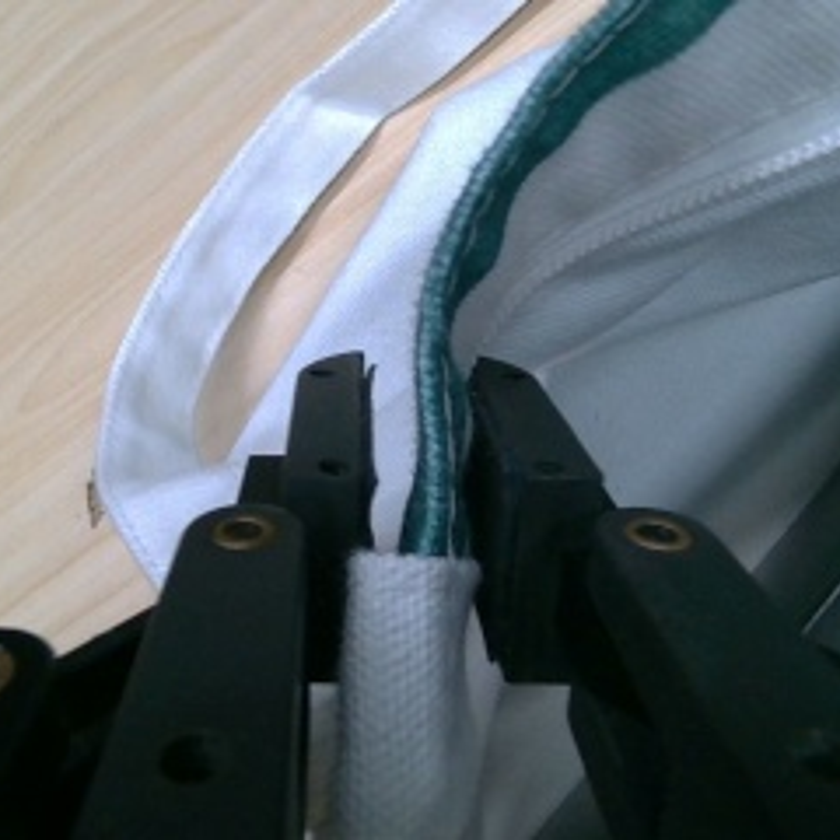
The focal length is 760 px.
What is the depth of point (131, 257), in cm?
22.8
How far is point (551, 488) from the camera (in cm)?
8.2
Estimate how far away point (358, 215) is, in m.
0.208
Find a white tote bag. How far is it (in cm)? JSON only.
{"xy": [733, 134], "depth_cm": 11.1}
